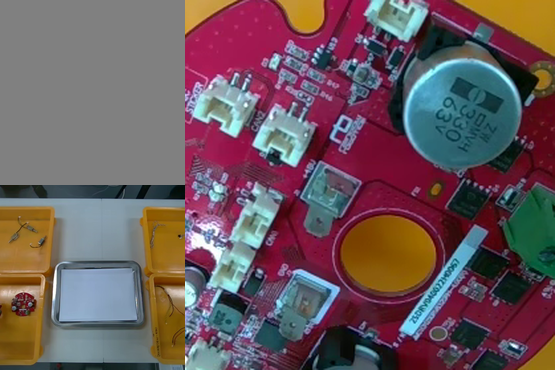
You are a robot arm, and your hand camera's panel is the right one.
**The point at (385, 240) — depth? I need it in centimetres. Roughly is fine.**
~13 cm

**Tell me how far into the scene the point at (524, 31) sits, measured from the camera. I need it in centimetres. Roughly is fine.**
~12 cm

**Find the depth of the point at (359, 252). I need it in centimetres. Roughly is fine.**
~14 cm

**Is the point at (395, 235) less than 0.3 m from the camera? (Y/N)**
Y

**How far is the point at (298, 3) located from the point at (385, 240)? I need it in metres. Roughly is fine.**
~0.06 m

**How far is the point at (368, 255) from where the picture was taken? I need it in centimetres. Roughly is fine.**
~14 cm

